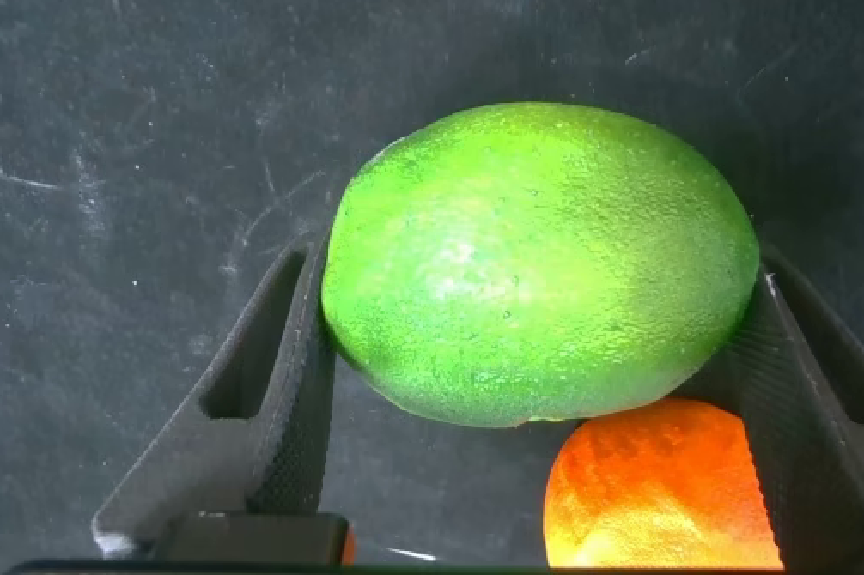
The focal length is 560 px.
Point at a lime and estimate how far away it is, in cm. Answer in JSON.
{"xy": [540, 261], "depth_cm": 8.4}
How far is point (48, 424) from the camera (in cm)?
18.8
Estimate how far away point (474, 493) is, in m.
0.189
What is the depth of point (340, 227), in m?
0.098
